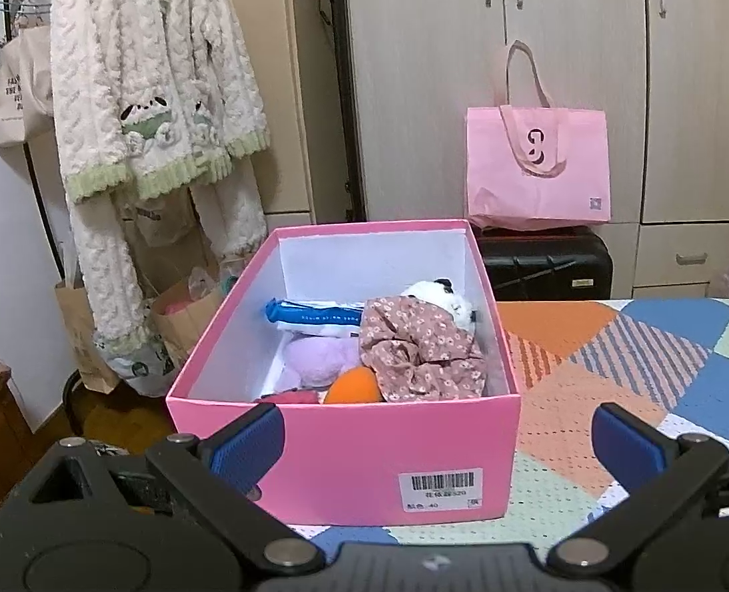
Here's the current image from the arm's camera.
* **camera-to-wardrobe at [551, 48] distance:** 95.3cm
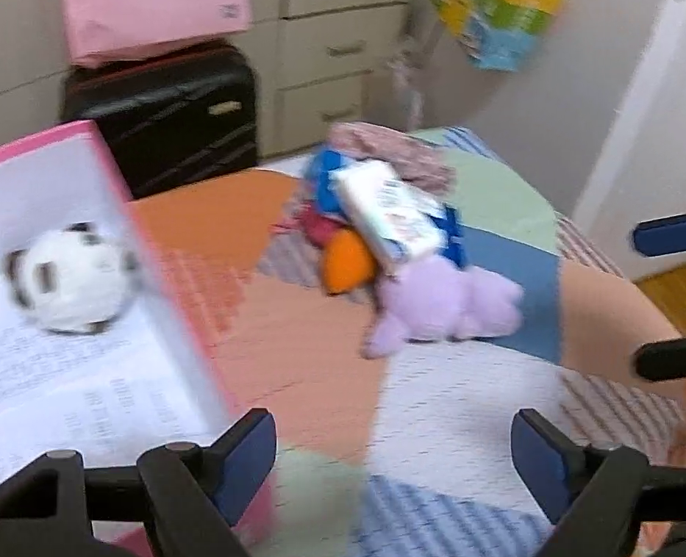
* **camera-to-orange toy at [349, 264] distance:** 38.9cm
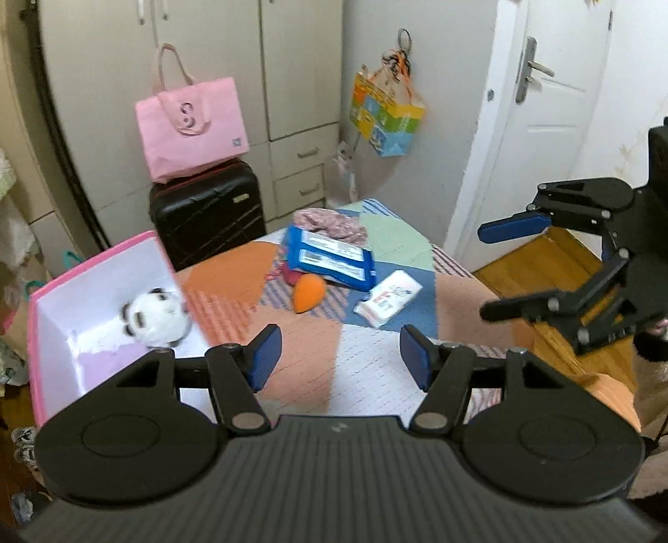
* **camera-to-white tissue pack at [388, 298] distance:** 38.7cm
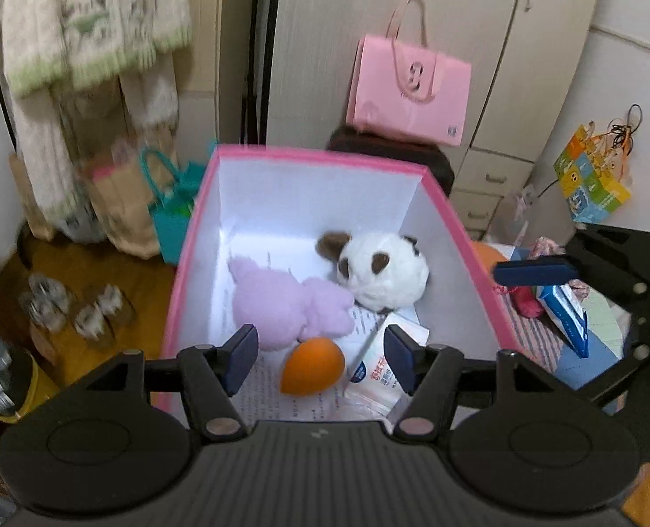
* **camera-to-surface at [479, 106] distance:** 88.9cm
